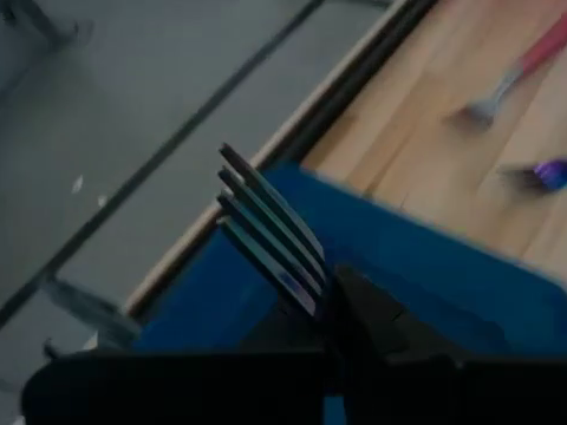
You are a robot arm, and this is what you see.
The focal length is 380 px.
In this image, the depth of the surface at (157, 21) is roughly 208 cm.
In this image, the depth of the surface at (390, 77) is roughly 35 cm.
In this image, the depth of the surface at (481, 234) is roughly 26 cm.
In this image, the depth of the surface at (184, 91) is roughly 174 cm.
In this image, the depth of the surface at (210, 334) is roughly 23 cm.
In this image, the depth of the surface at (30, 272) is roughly 142 cm.
